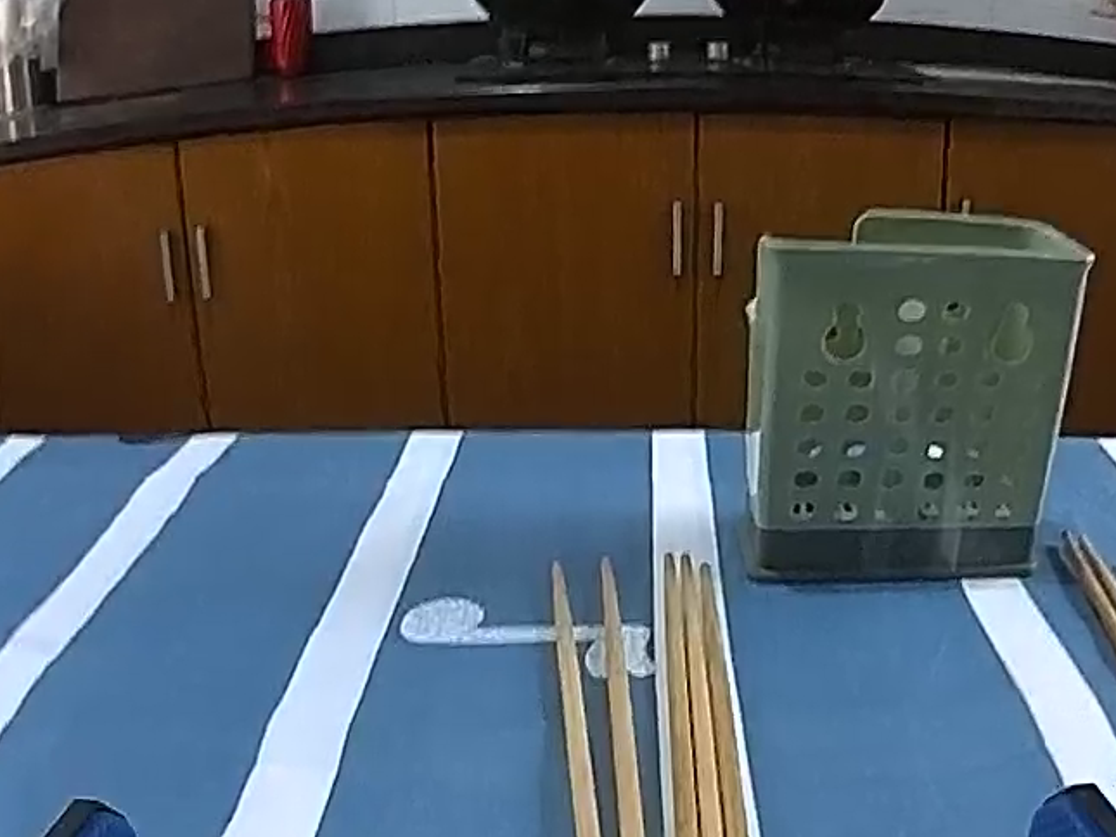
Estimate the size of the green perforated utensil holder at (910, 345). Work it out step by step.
True size ~ 15.6 cm
Opposite edges: (910, 575), (923, 212)
Size in pixels = sqrt((923 - 910)**2 + (575 - 212)**2) = 363 px
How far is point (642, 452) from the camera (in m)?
0.569
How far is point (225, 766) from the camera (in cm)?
33.4
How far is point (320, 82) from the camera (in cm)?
169.4
